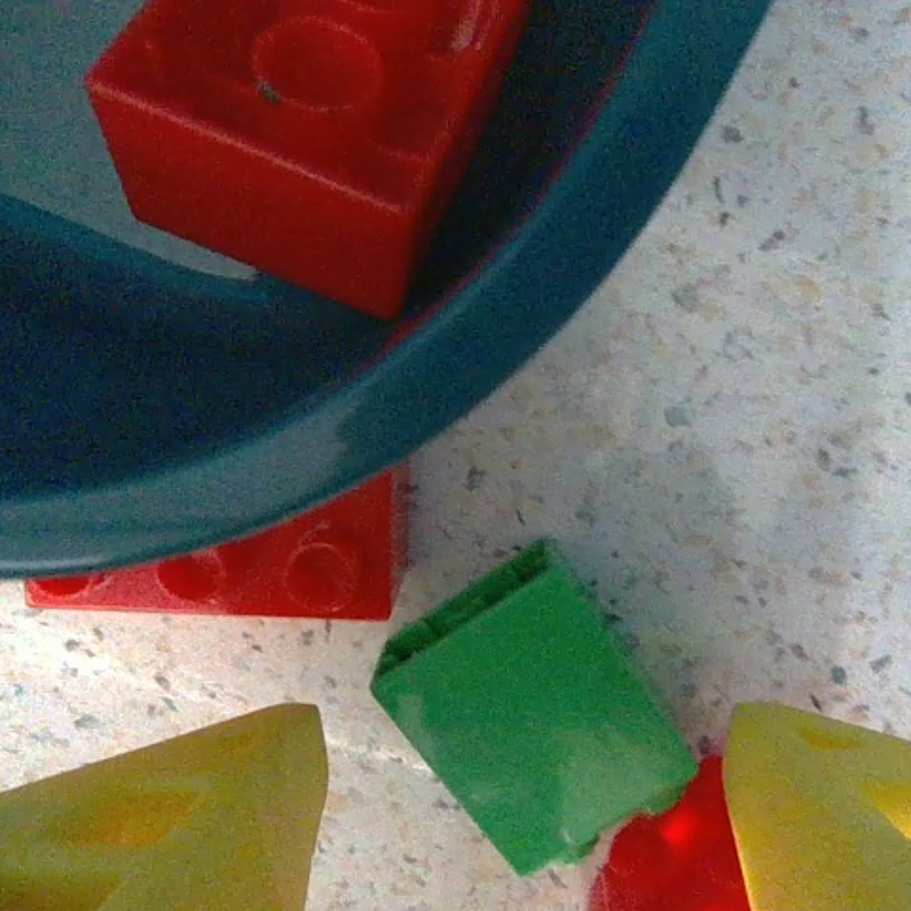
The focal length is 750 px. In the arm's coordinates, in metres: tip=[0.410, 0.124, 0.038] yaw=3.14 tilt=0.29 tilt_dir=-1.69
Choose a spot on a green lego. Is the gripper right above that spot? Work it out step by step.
Green lego: pixel (534, 706)
Spot straight below the gripper: (521, 700)
Error right in the image ≈ 0.002 m
Error up in the image ≈ -0.002 m
Image right, in the arm's axes = (cos(yaw), sin(yaw)) = (cos(3.14), sin(3.14)) = (-1.000, 0.002)
Image up, in the arm's axes = (-sin(yaw), cos(yaw)) = (-0.002, -1.000)
Move = error right * image right + error up * image up = 0.002 * (-1.000, 0.002) + (-0.002) * (-0.002, -1.000) = (-0.002, 0.002) m
Goal = tip + move = (0.410, 0.124) + (-0.002, 0.002) = (0.408, 0.126) m
Length of the move = sqrt((-0.002)^2 + 0.002^2) = 0.003 m
Lined up (within 0.02 m)? 0.003 < 0.02, so yes
